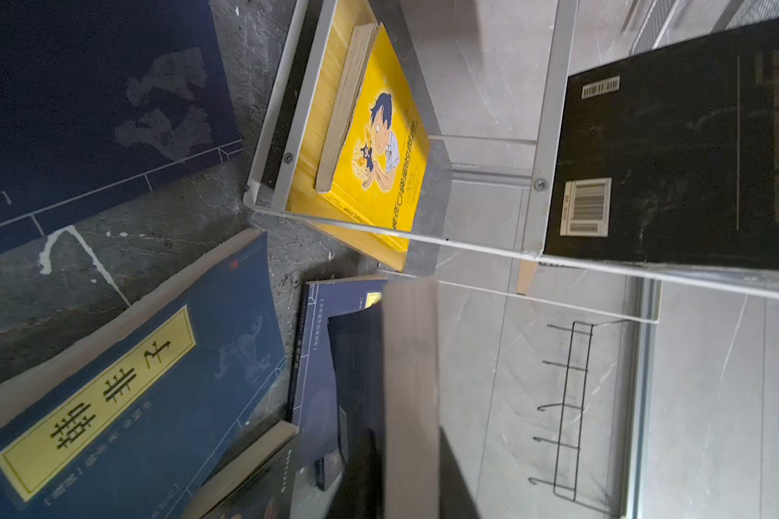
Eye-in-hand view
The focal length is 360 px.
[request] From the camera's view, which way should the top navy book at column 62, row 97 not be slid if it is meant to get closer to the yellow cartoon-cover book at column 387, row 145 sideways: left or right?
[reply] Left
[request] In a pixel editor, which arrow, right or left, would you hold to drag a marker placed on the top navy book at column 62, row 97 over to the yellow cartoon-cover book at column 387, row 145?
[reply] Right
